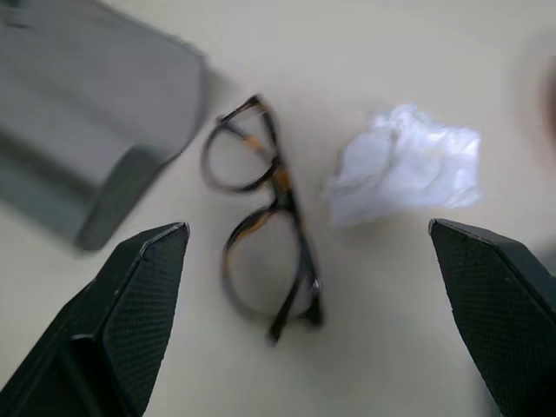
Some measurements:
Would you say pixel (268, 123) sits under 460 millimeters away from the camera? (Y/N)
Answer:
Y
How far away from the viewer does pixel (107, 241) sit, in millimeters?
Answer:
Close to 178 millimeters.
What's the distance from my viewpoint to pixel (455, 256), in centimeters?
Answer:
Roughly 9 centimeters.
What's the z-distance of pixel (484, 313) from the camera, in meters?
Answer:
0.07 meters, roughly.
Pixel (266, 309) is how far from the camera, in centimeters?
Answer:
It's roughly 17 centimeters from the lens.
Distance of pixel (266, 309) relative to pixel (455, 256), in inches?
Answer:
That's roughly 4 inches.
